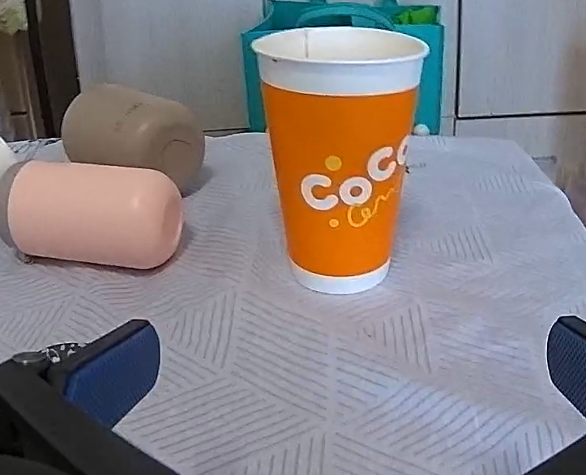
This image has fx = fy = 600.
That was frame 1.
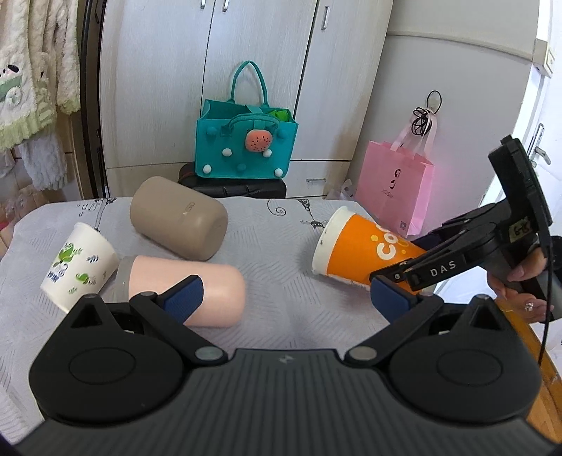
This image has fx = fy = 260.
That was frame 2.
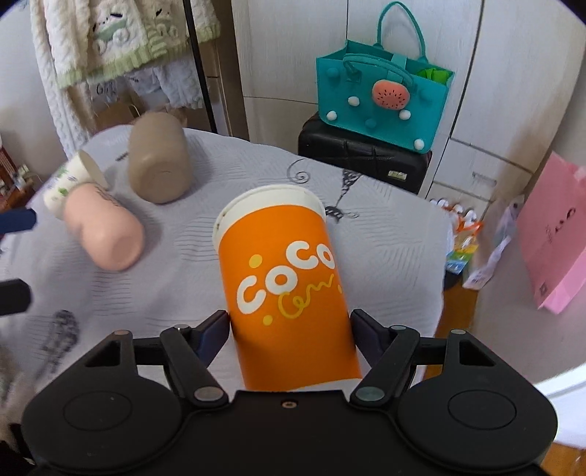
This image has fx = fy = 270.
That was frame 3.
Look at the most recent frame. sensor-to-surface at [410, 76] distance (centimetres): 39
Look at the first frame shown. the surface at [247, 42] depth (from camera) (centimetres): 82
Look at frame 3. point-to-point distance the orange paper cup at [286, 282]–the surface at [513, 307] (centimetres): 84
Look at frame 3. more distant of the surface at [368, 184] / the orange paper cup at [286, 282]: surface at [368, 184]
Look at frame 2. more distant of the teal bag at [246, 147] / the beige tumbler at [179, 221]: teal bag
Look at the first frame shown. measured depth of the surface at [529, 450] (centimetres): 23
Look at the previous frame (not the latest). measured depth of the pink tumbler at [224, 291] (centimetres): 21
